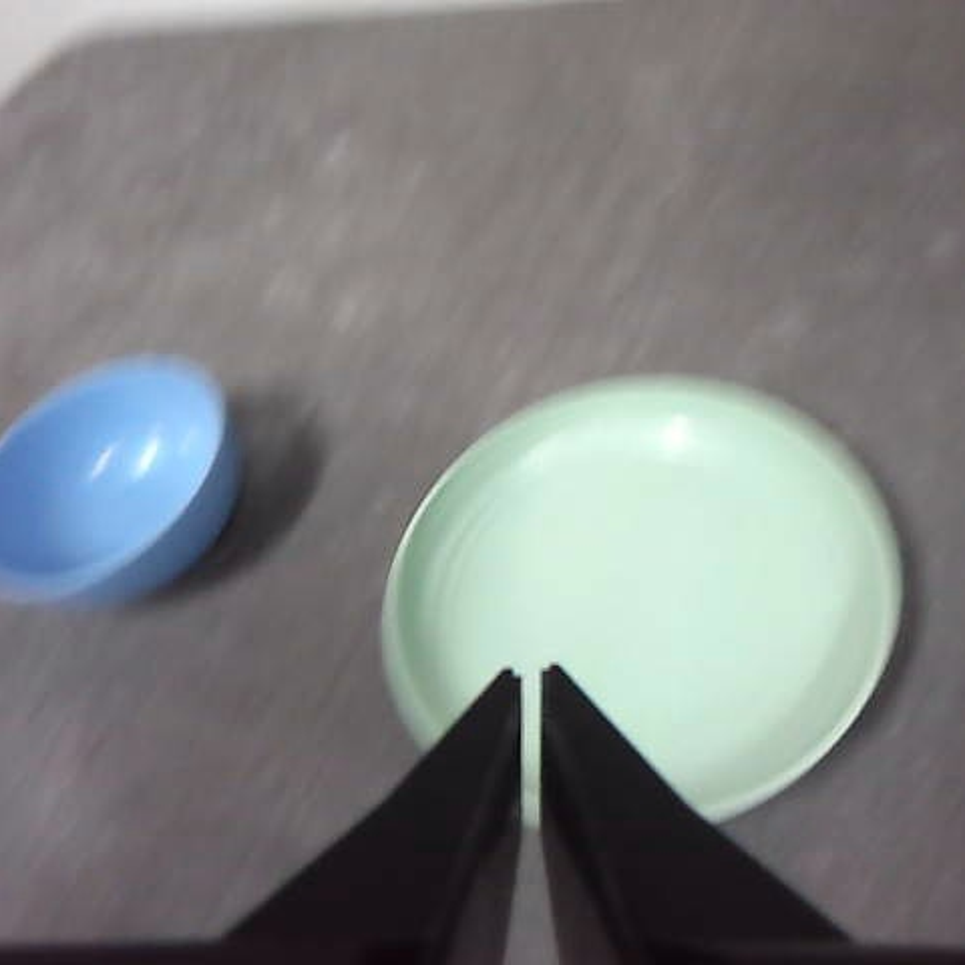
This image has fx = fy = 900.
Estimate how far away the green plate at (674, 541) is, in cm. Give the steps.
Actual size ≈ 20.1 cm
Edge pixels: (384, 602), (899, 596)
Size in pixels = √((899 - 384)² + (602 - 596)²) = 515 px
Distance = focal length × actual size / size in pixels = 900 × 20.1 / 515 = 35.1 cm
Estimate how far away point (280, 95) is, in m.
0.710
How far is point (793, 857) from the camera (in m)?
0.309
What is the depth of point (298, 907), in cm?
7.1
